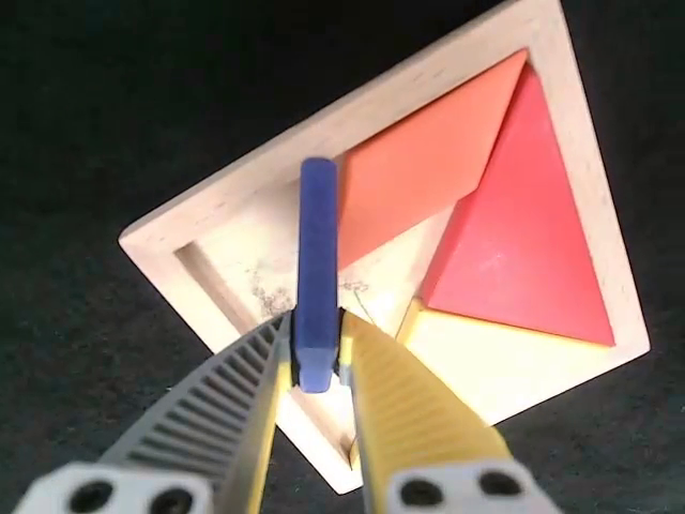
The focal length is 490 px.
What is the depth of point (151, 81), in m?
0.116
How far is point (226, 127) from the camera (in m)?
0.123
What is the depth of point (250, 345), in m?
0.109
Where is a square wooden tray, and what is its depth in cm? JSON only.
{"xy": [217, 248], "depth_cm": 13.6}
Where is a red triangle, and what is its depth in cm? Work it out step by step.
Pixel: (512, 262)
Endpoints: (440, 243), (574, 204)
Apparent size = √((574 − 440)² + (243 − 204)²) = 140 px
True size ≈ 3.8 cm
Depth = focal length × true size / apparent size = 490 × 3.8 / 140 = 13.3 cm
